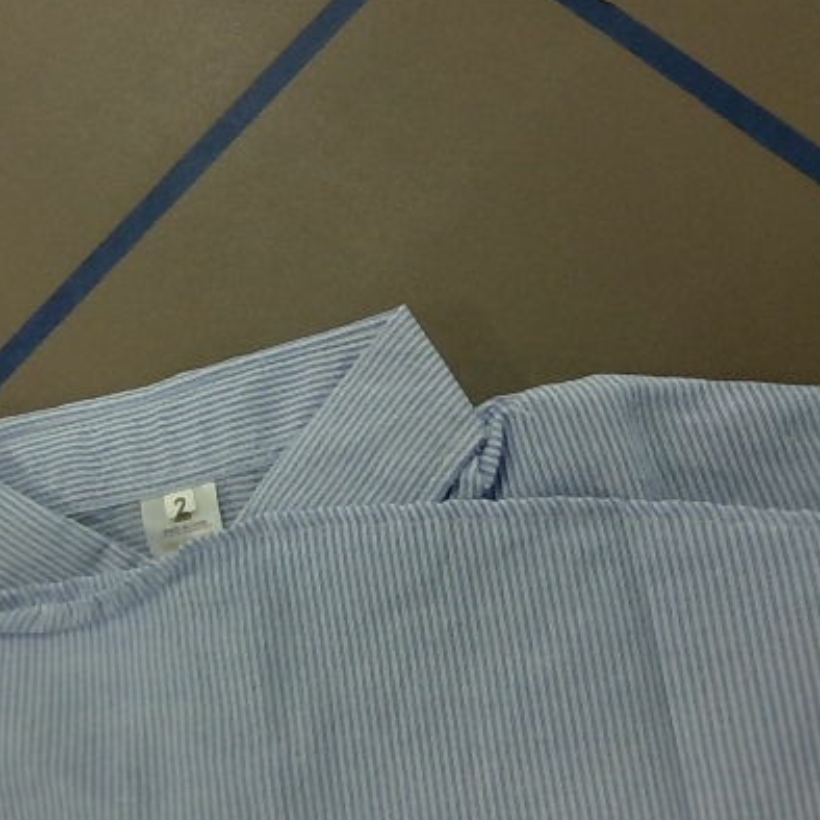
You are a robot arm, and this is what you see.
Hey, how wide's the small white label near column 182, row 517? Answer in a sentence.
The small white label near column 182, row 517 has a width of 1.6 cm.

Need depth of the small white label near column 182, row 517 from the camera. Answer in a sentence.
The camera sees the small white label near column 182, row 517 at a depth of 29.8 cm.

What's the physical length of the small white label near column 182, row 517? Answer in a sentence.
Tip to tip, the small white label near column 182, row 517 measures about 2.4 cm.

